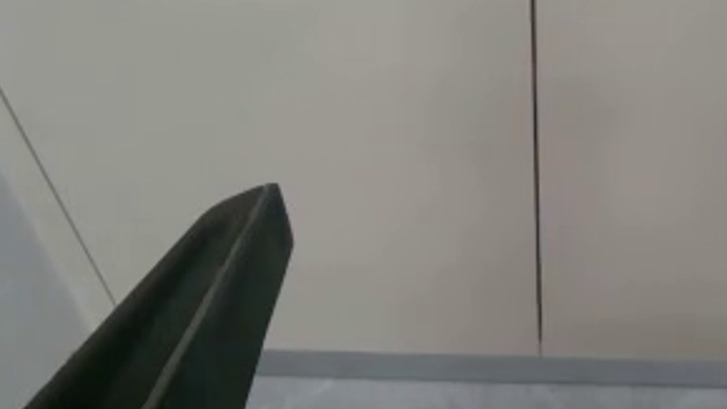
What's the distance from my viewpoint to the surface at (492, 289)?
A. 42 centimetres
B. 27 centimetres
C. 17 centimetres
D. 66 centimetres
D. 66 centimetres

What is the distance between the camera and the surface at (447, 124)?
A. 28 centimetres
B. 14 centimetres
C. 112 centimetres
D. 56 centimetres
D. 56 centimetres

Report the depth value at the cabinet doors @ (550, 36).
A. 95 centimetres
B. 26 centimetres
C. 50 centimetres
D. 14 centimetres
C. 50 centimetres

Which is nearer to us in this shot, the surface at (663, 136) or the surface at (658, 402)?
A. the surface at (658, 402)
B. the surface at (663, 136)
B. the surface at (663, 136)

